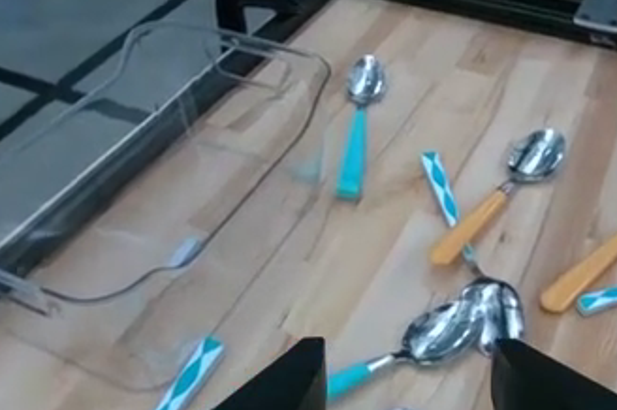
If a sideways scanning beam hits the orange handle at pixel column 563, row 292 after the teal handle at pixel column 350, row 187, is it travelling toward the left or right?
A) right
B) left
A)
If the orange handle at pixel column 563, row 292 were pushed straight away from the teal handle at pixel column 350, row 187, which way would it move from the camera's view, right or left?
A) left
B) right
B)
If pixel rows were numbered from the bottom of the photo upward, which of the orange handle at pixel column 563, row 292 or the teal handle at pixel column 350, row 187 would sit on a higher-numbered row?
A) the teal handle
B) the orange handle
A)
